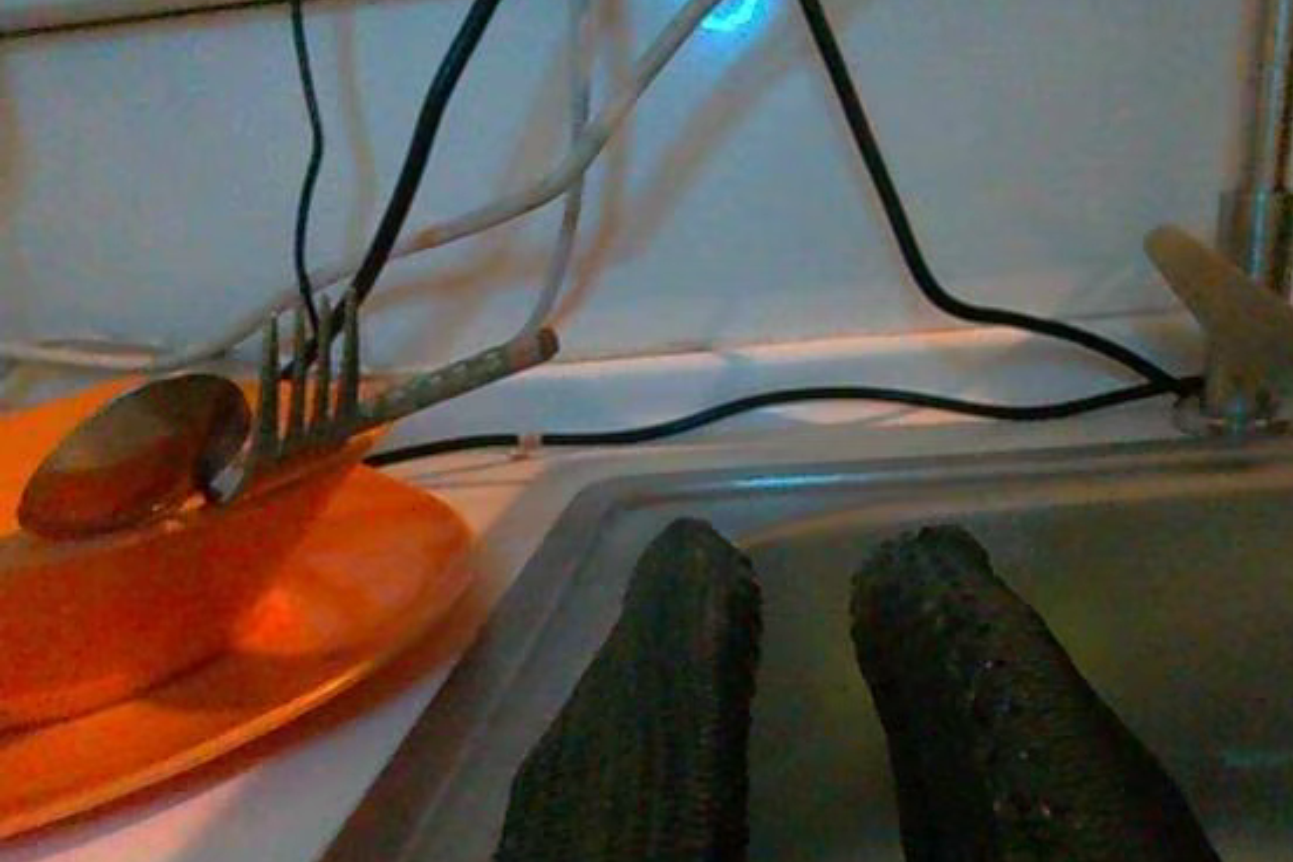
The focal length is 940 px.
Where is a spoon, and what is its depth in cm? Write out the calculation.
Position in the image: (130, 443)
Endpoints: (100, 410), (165, 516)
Size in the image = sqrt((165 - 100)^2 + (516 - 410)^2) = 124 px
Physical size ≈ 2.6 cm
Depth = focal length * physical size / size in the image = 940 * 2.6 / 124 = 19.7 cm
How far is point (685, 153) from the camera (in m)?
0.378
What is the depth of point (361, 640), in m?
0.245
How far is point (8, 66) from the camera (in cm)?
38.0
